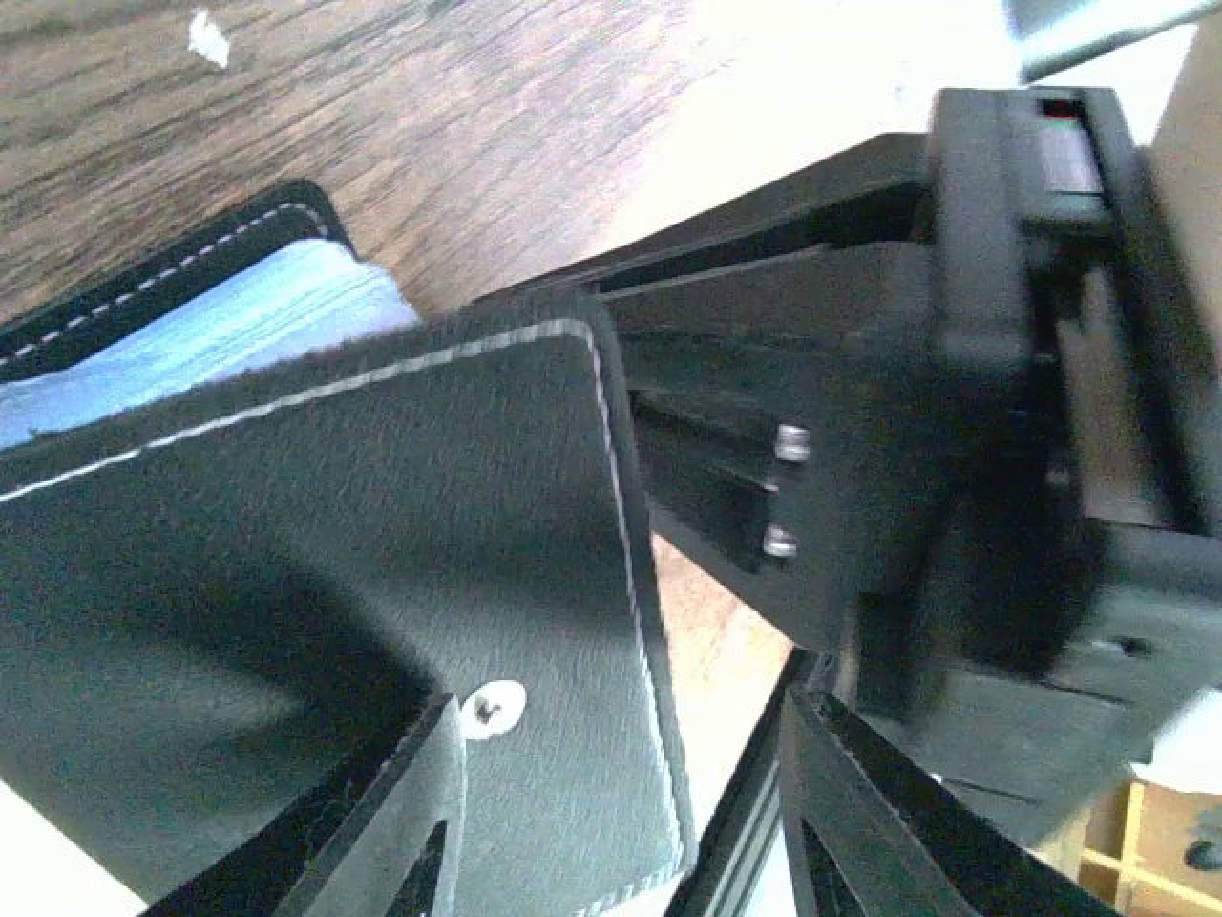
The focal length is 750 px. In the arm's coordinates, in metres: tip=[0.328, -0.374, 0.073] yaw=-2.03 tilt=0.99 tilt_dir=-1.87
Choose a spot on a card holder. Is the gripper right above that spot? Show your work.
Card holder: at (252, 562)
Spot straight below the gripper: (562, 712)
Offset right in the picture: about -0.028 m
Offset up in the picture: about 0.028 m
Picture right, in the arm's axes = (cos(yaw), sin(yaw)) = (cos(-2.03), sin(-2.03)) = (-0.443, -0.896)
Picture up, in the arm's axes = (-sin(yaw), cos(yaw)) = (0.896, -0.443)
Move = offset right * picture right + offset up * picture up = -0.028 * (-0.443, -0.896) + 0.028 * (0.896, -0.443) = (0.037, 0.013) m
New position = tip + move = (0.328, -0.374) + (0.037, 0.013) = (0.365, -0.361) m
Distance to move = sqrt(0.037^2 + 0.013^2) = 0.039 m
Lined up (within 0.02 m)? 0.039 >= 0.02, so no
